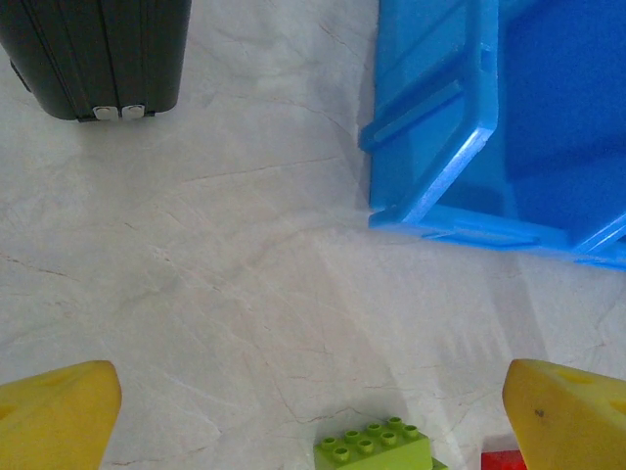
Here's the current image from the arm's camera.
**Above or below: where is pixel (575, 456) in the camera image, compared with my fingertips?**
below

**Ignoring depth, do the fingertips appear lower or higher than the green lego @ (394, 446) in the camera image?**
higher

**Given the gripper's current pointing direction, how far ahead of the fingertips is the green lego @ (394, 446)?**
roughly 7.9 centimeters

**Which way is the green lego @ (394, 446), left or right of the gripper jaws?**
right

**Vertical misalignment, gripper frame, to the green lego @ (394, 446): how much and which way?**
down 13.7 centimeters

